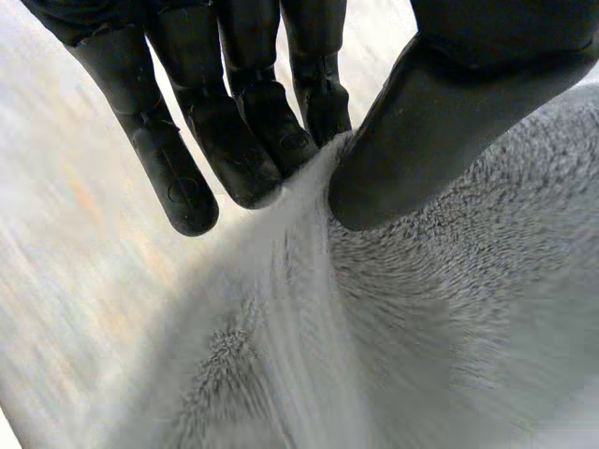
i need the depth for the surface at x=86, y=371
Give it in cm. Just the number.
50.8

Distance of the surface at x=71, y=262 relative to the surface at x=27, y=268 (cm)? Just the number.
6.2

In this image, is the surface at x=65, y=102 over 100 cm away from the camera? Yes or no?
no

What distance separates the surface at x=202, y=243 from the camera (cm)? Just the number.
54.5

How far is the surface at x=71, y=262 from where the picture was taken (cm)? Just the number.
52.5

